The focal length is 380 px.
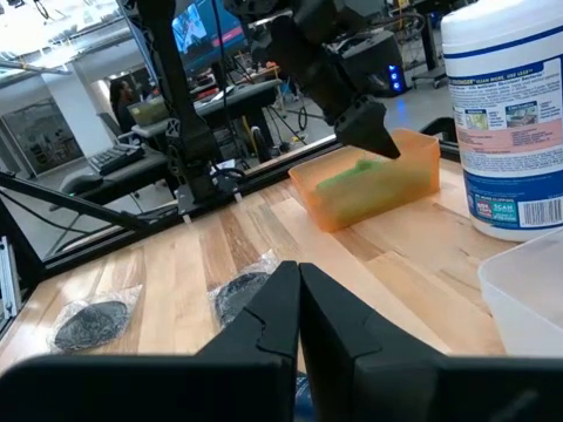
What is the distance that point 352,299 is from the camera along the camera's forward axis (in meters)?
0.080

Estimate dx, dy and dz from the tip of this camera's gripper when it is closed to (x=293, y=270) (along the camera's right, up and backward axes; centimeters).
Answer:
(-0.2, 0.4, 1.0)

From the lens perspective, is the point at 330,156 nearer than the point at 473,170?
No

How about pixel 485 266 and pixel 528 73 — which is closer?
pixel 485 266

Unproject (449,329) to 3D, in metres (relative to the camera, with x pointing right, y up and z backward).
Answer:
(0.132, -0.094, -0.305)

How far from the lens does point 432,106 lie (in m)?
3.355

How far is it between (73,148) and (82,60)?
1104 millimetres

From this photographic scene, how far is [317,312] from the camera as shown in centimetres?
7.9

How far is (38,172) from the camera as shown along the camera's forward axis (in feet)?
15.270

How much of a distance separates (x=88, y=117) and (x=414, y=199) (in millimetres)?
5025

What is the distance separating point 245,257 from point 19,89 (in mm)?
5115

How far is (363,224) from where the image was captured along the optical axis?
0.499 m

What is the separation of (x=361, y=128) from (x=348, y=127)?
0.57 inches

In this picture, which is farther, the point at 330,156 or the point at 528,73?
the point at 330,156

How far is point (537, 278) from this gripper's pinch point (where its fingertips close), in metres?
0.247

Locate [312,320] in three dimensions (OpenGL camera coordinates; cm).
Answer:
(0.7, -2.4, -8.3)

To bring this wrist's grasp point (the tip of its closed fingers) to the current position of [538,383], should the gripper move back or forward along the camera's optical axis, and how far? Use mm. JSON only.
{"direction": "back", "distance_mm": 73}

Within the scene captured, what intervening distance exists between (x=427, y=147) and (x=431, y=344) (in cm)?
26.5

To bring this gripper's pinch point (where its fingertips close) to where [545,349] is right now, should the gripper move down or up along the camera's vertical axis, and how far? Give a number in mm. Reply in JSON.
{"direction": "down", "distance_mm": 59}

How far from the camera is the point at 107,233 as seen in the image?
76.7 centimetres

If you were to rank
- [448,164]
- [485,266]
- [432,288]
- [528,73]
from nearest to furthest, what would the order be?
1. [485,266]
2. [528,73]
3. [432,288]
4. [448,164]

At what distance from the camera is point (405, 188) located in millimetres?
498

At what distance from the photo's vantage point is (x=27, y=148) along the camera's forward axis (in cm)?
451.5

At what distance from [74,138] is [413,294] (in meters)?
5.258

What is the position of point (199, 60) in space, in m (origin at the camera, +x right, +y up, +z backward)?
(-0.246, 0.453, -1.134)

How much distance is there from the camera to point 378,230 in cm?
47.5

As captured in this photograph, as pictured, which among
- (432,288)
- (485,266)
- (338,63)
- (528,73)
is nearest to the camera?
(485,266)
